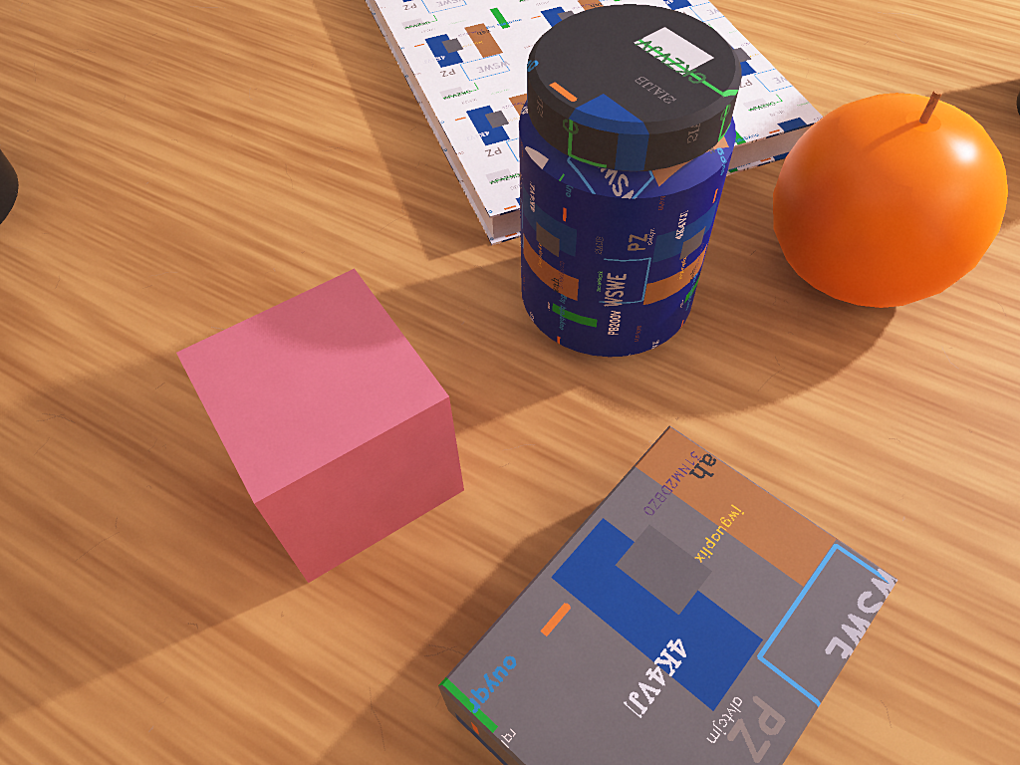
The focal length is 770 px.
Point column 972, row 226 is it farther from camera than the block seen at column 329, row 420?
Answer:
Yes
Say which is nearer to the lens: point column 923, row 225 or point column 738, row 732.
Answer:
Point column 738, row 732 is closer.
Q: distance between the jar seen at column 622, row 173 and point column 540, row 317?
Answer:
Roughly 7.0cm.
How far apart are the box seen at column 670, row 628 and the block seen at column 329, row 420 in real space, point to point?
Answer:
Best guess: 9.6cm.
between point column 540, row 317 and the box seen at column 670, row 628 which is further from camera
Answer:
The farther one is point column 540, row 317.
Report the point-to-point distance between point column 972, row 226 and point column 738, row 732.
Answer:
The distance is about 16.1cm.
